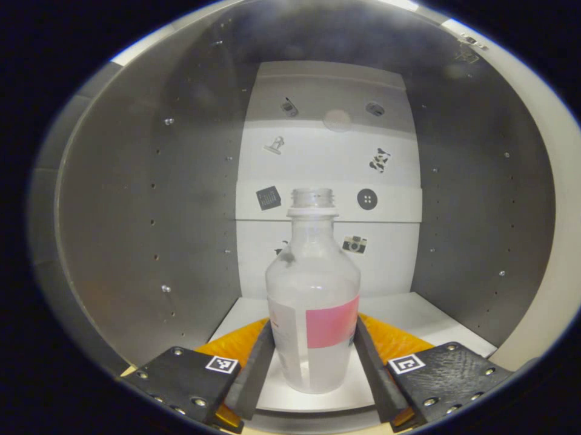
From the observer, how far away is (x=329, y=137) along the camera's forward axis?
1.062 ft

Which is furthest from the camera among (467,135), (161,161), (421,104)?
(421,104)

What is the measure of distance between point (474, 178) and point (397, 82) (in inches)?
13.85

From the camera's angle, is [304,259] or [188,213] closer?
[304,259]

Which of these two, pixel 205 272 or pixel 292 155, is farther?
pixel 292 155

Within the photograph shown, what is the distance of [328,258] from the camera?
0.328 feet

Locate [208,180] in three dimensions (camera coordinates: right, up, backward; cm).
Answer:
(-10.5, 5.3, -22.6)

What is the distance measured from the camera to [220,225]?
272mm

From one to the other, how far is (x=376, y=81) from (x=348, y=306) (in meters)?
0.51

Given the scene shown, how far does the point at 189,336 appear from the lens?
14.9 centimetres

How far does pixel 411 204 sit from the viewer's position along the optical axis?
0.31 m

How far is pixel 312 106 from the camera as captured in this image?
1.077ft

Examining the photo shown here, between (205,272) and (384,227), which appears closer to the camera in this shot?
(205,272)

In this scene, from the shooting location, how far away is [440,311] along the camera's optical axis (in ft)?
0.70

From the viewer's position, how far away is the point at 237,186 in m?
0.33

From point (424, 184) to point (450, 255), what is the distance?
158 millimetres

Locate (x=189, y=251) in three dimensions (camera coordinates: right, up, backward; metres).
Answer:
(-0.110, -0.041, -0.186)

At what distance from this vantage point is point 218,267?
0.26 m

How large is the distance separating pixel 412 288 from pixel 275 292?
34.9cm

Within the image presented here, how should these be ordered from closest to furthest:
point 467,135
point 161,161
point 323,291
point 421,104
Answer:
point 323,291 < point 161,161 < point 467,135 < point 421,104

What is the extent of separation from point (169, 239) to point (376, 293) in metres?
0.35

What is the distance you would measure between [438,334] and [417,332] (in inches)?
1.27

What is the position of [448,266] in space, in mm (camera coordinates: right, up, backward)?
(244, -88, -219)
